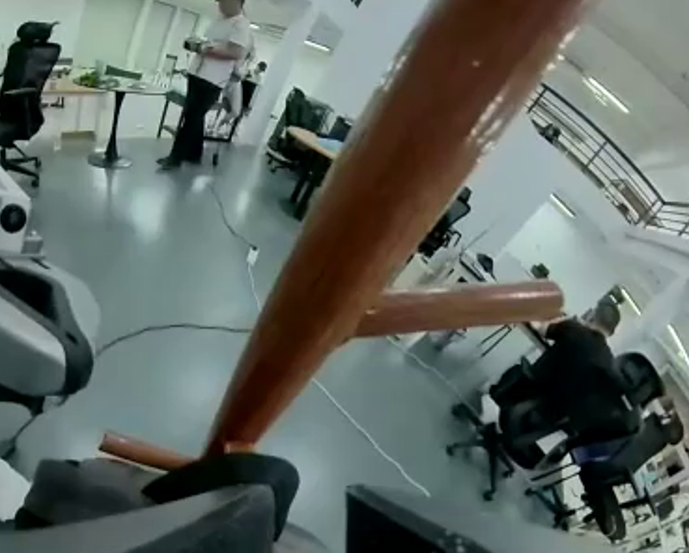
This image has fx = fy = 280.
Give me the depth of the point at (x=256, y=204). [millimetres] 2924 millimetres
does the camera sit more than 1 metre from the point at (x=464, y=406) yep
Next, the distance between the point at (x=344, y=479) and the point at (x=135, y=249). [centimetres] 189.7 centimetres
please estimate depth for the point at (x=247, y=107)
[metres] 4.255 metres
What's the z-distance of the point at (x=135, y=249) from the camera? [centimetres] 160.1 centimetres
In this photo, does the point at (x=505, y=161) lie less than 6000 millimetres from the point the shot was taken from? yep
